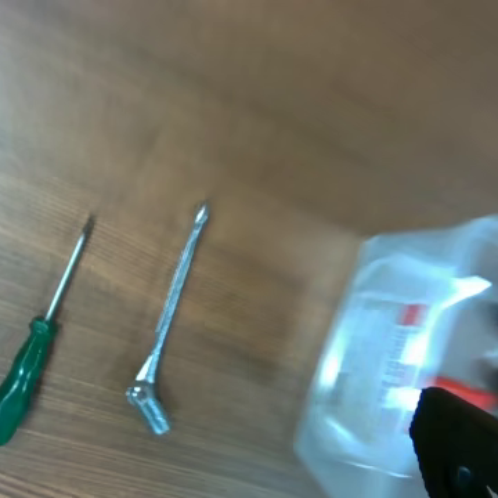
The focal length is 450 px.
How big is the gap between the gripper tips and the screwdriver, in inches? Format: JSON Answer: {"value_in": 7.7}
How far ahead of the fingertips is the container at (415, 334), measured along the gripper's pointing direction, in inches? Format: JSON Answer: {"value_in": 4.4}
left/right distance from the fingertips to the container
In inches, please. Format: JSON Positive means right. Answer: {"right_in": 4.2}
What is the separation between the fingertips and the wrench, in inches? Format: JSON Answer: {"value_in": 7.3}
